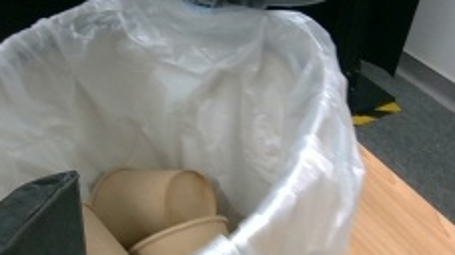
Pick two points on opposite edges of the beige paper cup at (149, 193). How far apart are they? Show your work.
Physical span ≈ 4.8 cm
Edges: (141, 171), (164, 229)
Span in the image = sqrt((164 - 141)^2 + (229 - 171)^2) = 62 px
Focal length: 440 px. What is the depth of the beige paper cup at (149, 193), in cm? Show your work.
Distance = focal length * physical span / span in the image = 440 * 4.8 / 62 = 34.1 cm
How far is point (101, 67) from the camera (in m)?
0.300
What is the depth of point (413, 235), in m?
0.450
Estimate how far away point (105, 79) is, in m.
0.306
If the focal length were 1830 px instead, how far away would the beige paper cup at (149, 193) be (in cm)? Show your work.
Distance = focal length * physical span / span in the image = 1830 * 4.8 / 62 = 141.7 cm
